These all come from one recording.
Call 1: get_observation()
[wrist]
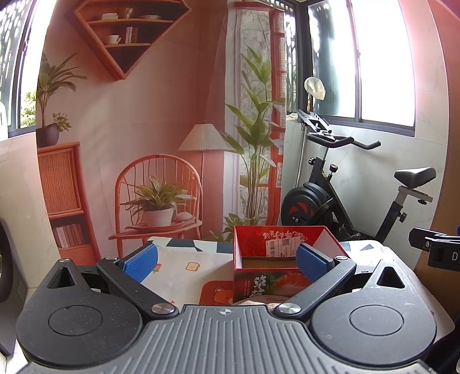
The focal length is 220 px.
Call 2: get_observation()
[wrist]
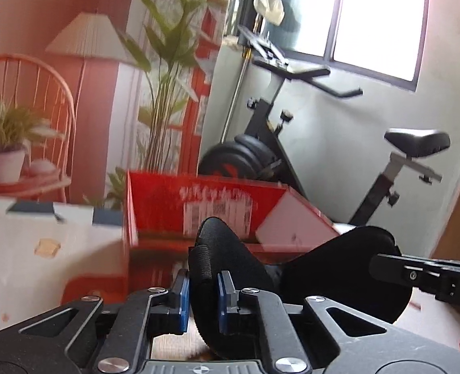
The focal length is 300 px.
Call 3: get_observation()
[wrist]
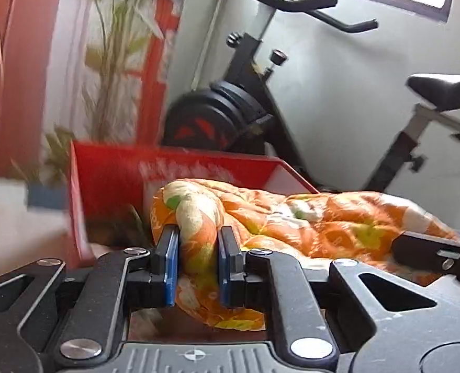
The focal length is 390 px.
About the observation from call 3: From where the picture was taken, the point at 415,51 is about 103 cm away.
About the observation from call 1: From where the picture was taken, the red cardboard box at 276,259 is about 63 cm away.
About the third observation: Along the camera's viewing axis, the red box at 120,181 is 45 cm out.
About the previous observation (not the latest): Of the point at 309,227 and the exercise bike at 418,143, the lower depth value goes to the point at 309,227.
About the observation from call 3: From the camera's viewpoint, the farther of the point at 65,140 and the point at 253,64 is the point at 253,64.
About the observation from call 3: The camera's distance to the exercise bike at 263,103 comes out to 111 cm.
